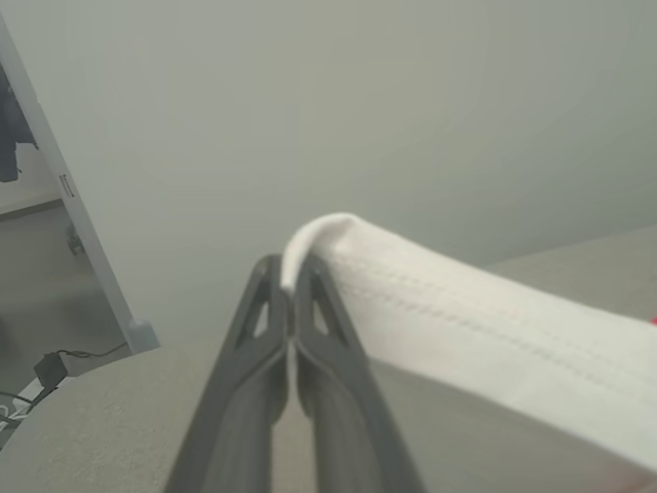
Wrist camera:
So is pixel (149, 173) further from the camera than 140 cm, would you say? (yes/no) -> No.
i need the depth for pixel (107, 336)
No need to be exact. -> Around 138 cm.
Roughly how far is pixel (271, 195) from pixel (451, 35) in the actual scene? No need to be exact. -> Around 33 cm.
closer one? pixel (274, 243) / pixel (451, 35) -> Pixel (451, 35).
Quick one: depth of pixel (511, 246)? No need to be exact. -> Around 80 cm.
